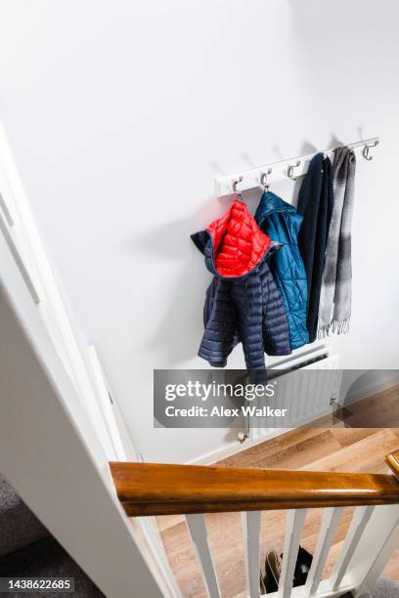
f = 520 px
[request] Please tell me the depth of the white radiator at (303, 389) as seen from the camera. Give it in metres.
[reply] About 2.956 m.
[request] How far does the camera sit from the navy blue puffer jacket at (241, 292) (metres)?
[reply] Roughly 2.101 m.
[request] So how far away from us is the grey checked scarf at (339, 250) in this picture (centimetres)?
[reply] Depth: 231.3 cm.
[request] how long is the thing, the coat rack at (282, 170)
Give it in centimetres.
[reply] About 66.6 cm.
